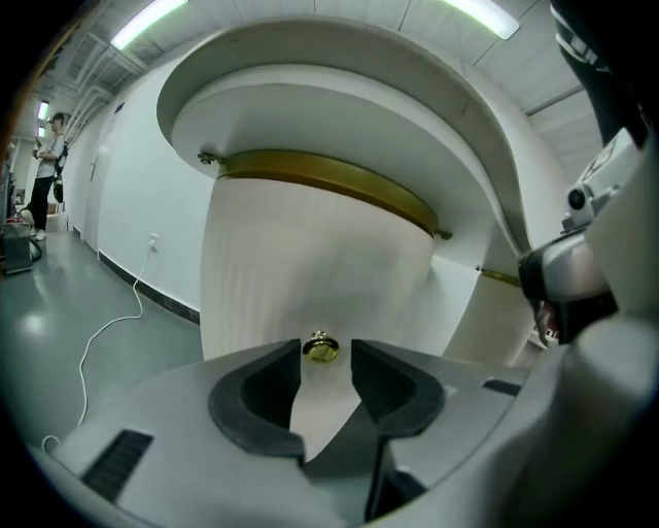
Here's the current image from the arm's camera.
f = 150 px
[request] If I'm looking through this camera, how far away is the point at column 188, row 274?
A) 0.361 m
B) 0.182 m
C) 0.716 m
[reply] C
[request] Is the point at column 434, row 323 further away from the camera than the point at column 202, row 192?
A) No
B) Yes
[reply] A
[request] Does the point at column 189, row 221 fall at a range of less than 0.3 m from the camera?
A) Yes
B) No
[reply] B
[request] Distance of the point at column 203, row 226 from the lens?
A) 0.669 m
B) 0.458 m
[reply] A
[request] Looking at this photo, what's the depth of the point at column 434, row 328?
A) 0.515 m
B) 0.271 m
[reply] A
